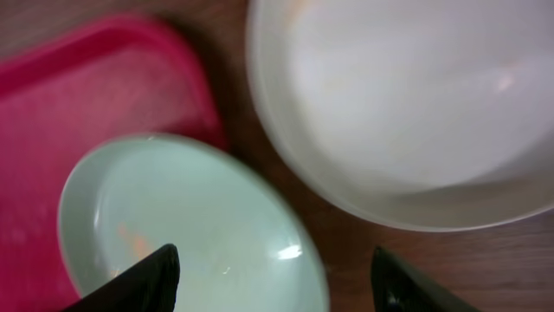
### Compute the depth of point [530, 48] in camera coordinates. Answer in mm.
137 millimeters

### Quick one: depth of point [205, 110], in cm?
16.0 centimeters

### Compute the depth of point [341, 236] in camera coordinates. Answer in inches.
7.2 inches

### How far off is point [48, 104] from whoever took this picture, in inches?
7.4 inches

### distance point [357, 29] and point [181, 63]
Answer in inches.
3.9 inches

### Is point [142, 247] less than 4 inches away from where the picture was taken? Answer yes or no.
no

